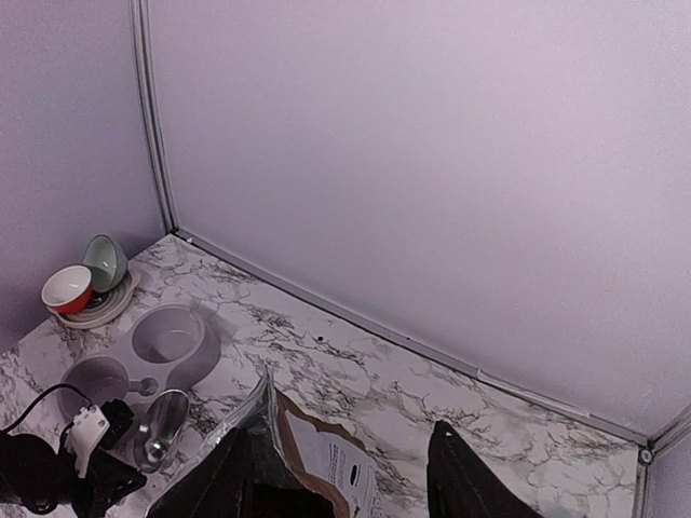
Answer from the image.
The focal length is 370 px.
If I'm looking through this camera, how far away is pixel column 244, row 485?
approx. 82 mm
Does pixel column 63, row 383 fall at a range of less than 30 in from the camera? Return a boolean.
true
